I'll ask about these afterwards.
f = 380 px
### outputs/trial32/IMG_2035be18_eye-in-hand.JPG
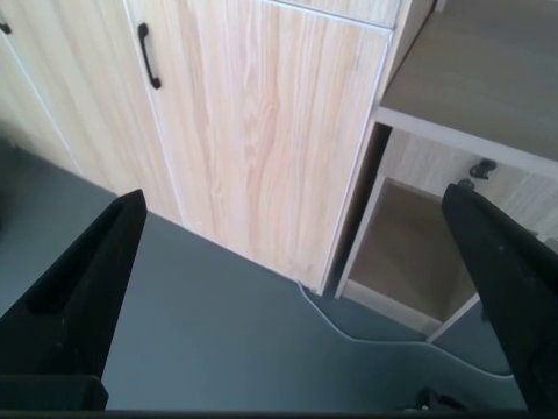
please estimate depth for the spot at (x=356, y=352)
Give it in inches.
42.0 inches
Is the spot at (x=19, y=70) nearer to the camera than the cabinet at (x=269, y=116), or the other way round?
the cabinet at (x=269, y=116)
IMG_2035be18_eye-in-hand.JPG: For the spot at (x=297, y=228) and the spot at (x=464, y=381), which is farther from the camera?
the spot at (x=464, y=381)
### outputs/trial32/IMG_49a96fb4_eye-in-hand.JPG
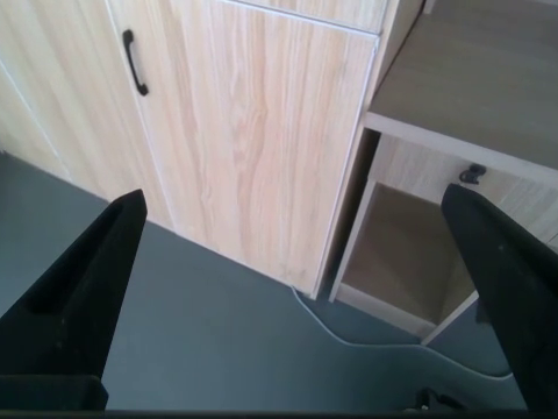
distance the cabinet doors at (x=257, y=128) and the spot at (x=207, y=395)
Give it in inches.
28.3 inches
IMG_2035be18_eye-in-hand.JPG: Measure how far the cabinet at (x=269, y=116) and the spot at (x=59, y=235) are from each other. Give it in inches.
37.9 inches
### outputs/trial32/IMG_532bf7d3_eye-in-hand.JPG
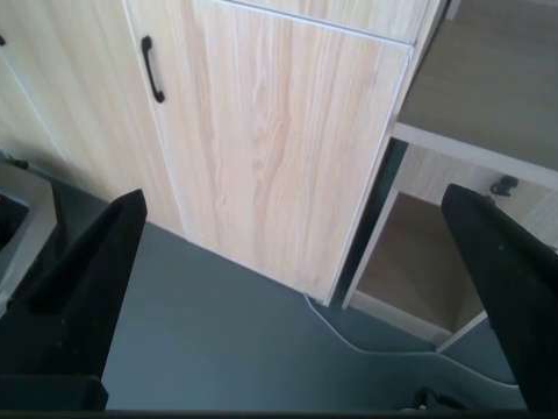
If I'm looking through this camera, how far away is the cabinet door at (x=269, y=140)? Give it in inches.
27.2 inches
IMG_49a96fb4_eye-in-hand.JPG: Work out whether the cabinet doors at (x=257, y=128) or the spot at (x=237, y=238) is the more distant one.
the spot at (x=237, y=238)
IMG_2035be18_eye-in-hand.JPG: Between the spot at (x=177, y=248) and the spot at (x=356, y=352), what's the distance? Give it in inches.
25.5 inches
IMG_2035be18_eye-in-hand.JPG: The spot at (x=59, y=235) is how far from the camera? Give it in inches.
49.0 inches
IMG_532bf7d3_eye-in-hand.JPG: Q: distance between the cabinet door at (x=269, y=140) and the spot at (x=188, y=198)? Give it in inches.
13.8 inches
